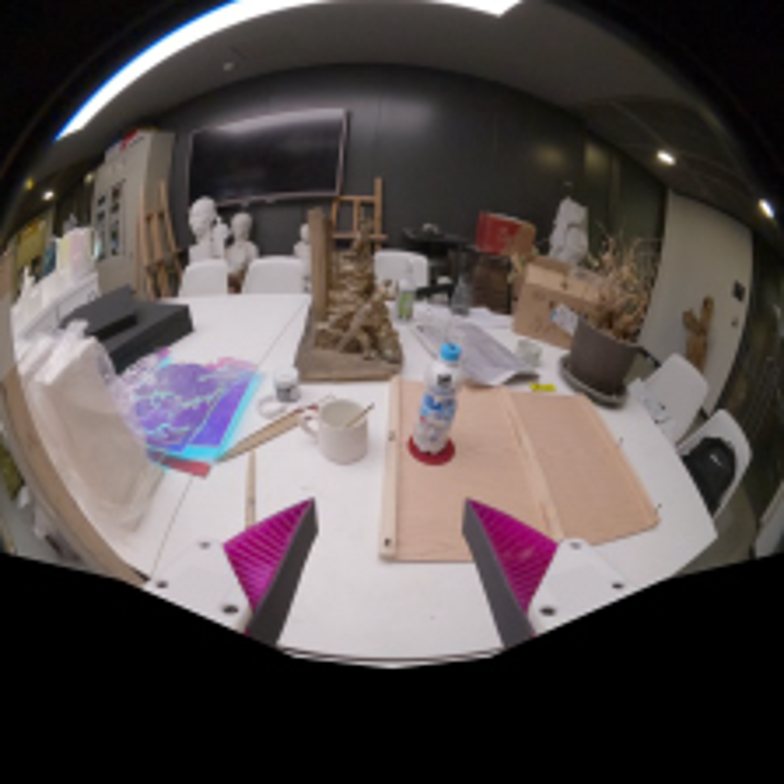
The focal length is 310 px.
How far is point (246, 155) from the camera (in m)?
1.773
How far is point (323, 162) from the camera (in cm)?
192.3
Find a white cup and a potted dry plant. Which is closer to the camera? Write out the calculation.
White cup: at (341, 446), depth ≈ 49.7 cm
Potted dry plant: at (624, 274), depth ≈ 69.2 cm
Compare the depths: 49.7 < 69.2
Closer: white cup
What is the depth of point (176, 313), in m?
0.800
